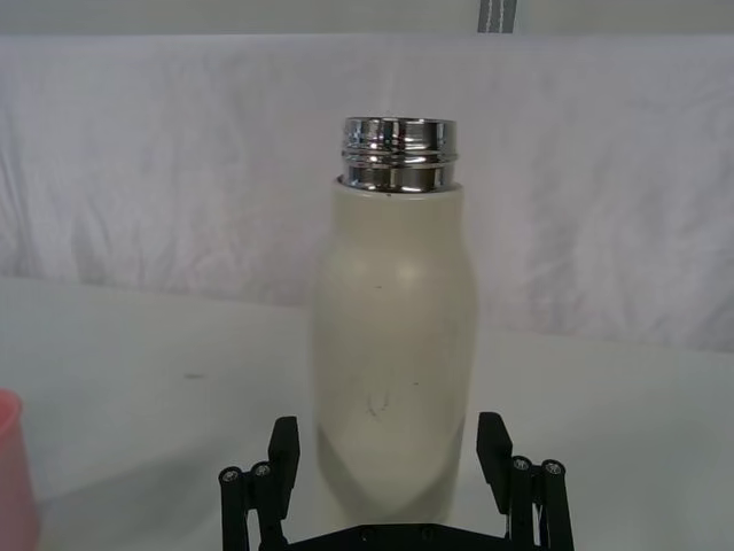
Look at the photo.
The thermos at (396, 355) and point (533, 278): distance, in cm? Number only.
43.5
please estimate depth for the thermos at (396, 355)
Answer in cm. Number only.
14.9
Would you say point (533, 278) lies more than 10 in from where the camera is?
Yes
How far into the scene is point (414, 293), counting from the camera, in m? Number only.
0.146
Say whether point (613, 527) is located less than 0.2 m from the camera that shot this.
No
